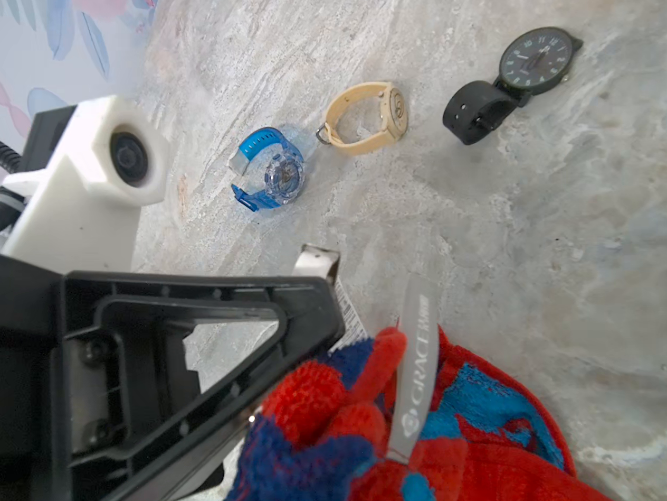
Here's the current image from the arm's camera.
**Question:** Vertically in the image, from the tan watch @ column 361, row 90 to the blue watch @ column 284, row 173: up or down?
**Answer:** down

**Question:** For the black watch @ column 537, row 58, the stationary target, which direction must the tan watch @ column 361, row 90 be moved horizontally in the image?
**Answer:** right

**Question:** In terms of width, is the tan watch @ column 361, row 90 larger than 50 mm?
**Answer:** Yes.

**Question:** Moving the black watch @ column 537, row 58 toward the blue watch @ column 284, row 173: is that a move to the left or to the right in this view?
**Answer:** left

